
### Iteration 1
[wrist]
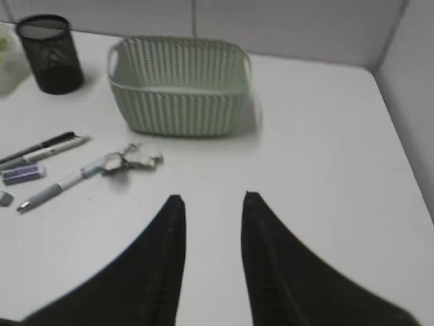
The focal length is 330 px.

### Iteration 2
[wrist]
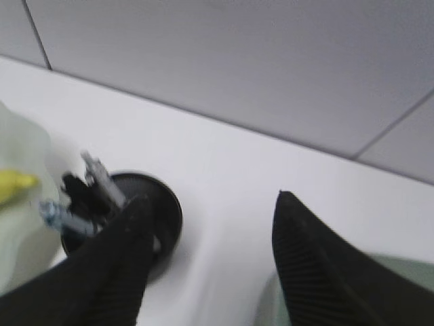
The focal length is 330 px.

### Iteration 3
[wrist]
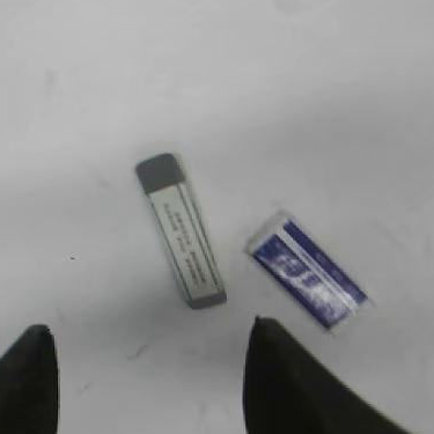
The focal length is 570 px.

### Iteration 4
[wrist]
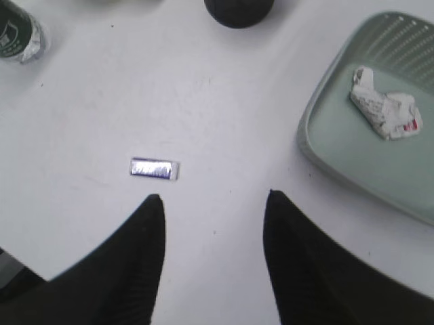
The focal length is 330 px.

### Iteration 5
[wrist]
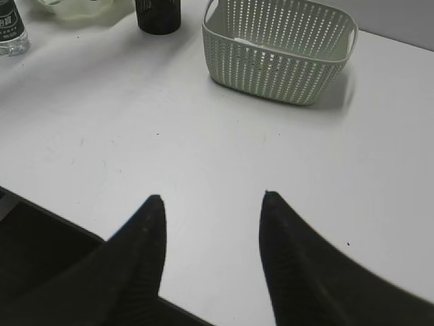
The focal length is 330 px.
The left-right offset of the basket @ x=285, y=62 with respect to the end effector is 3.8 inches to the right.
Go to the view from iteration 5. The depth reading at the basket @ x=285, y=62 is 16.8 inches.
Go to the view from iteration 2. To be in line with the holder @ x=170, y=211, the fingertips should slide 1.2 inches to the left.
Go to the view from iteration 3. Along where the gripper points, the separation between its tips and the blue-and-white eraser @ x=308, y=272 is 3.5 inches.
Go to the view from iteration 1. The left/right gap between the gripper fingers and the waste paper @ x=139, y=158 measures 3.9 inches to the left.
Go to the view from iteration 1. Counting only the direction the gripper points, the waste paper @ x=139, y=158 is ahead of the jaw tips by 12.7 inches.
